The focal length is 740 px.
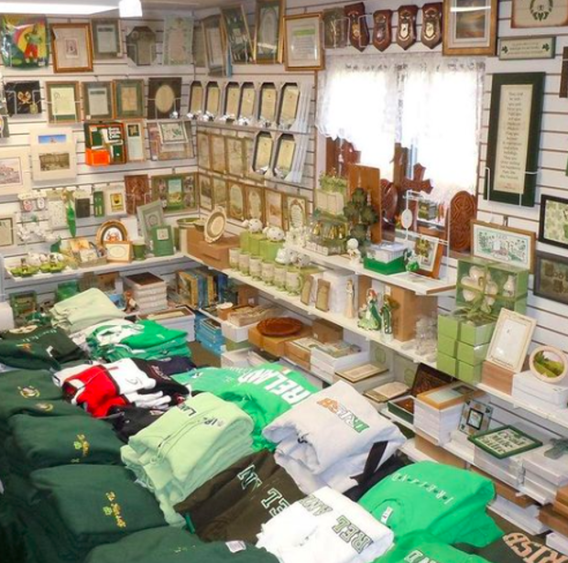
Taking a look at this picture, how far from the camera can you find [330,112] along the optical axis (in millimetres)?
5133

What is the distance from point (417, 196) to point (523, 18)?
1.28 metres

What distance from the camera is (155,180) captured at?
6788 millimetres

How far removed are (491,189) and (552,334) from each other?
0.84 metres

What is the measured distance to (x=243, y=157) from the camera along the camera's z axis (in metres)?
6.17

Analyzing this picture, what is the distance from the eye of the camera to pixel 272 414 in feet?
9.39

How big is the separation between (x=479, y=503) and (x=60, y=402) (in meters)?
1.76

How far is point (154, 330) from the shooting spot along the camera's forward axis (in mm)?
4162

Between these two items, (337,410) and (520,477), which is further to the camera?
(520,477)

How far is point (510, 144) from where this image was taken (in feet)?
12.6

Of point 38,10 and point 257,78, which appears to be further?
point 257,78

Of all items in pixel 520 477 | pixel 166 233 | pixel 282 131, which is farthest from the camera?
pixel 166 233

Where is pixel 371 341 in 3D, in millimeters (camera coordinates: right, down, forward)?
(584, 403, 4938)

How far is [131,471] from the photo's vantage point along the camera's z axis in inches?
108

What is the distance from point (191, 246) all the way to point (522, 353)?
3559 millimetres

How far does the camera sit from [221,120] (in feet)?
20.4

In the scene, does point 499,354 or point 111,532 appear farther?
point 499,354

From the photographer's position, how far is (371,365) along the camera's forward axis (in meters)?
4.89

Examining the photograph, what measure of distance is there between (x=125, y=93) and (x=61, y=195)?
105 cm

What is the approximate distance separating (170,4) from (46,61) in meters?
1.13

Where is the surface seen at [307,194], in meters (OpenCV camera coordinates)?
(0.18, -0.65, 5.54)

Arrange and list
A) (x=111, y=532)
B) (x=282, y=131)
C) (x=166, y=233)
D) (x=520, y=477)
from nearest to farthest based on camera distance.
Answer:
(x=111, y=532) → (x=520, y=477) → (x=282, y=131) → (x=166, y=233)

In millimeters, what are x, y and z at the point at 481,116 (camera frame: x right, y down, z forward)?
(1087, -908, 4058)
